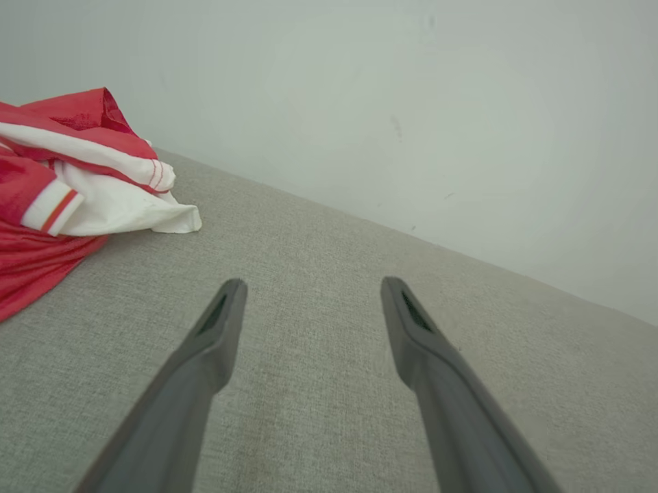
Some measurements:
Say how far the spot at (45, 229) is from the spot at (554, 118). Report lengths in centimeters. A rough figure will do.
Roughly 73 cm in a straight line.
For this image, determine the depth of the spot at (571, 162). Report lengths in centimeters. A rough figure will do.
The depth is 65 cm.
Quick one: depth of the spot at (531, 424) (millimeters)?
I'd estimate 244 mm.
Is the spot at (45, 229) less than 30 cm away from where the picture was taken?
Yes
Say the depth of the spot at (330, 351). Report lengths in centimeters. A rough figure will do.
23 cm, roughly.
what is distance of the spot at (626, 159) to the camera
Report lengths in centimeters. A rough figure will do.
64 cm.
